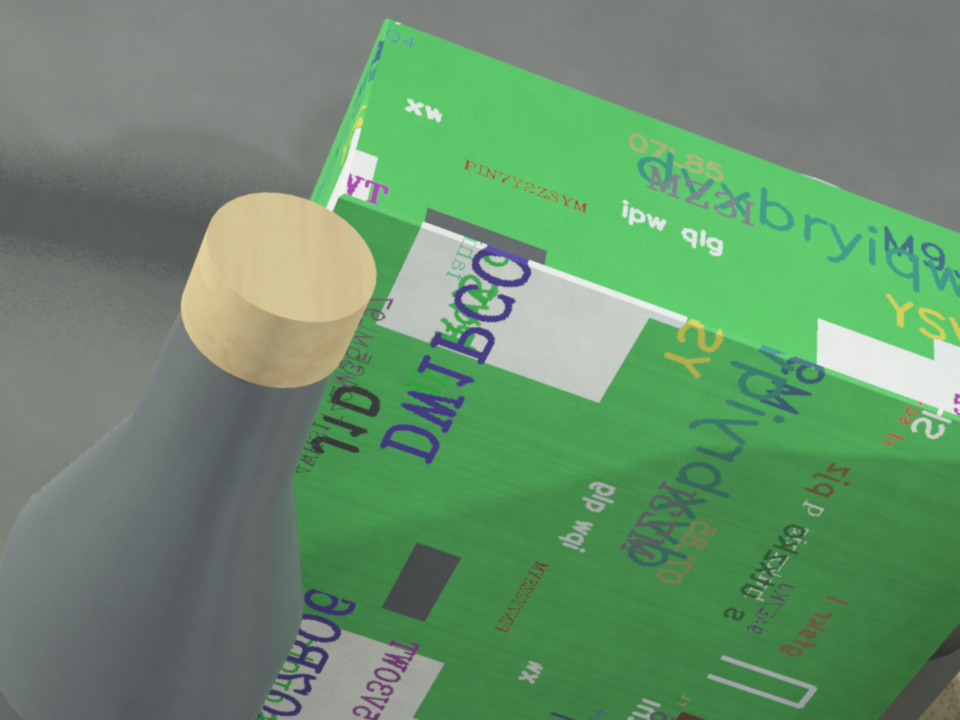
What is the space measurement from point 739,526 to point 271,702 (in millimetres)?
133

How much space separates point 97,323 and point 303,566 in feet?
0.614

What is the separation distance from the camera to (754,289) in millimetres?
463

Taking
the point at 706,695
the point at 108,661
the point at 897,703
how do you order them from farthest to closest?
the point at 897,703, the point at 706,695, the point at 108,661

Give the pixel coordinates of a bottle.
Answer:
(190, 492)

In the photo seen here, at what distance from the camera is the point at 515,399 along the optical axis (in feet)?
1.544

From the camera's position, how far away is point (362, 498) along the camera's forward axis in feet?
1.632

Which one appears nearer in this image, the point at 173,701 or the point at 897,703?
the point at 173,701

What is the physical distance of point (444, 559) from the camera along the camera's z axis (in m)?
0.508

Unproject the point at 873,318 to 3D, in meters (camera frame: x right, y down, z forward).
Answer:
(0.082, -0.009, 0.471)

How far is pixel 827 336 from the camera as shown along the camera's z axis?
1.514 feet

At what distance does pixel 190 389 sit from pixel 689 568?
0.493ft

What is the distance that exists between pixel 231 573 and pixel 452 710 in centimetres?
14.1

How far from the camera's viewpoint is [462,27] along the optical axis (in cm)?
84.0

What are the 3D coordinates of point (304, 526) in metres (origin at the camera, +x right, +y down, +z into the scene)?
(-0.039, 0.037, 0.506)

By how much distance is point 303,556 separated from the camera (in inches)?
20.20

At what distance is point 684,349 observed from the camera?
455 millimetres

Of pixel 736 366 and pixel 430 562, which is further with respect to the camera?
pixel 430 562
